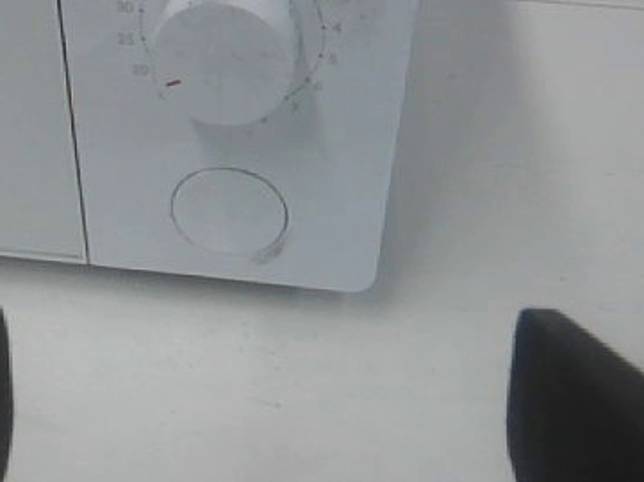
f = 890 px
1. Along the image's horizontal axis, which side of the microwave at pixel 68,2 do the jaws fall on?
right
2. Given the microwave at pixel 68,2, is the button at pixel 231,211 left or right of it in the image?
right
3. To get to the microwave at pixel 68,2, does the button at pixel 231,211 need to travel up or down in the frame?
up
